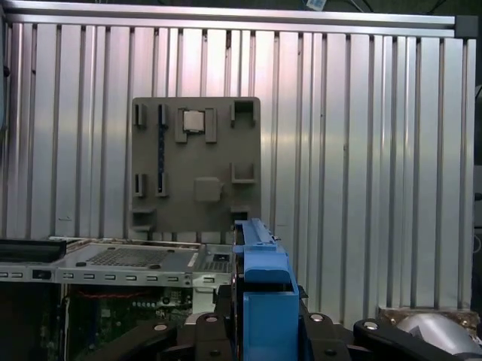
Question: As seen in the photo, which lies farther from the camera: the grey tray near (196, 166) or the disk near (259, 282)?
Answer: grey tray

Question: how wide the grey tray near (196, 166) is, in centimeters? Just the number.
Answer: 20.7

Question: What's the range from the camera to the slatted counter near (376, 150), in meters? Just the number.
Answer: 0.496

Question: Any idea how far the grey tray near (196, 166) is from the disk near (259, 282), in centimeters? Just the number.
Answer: 37.7

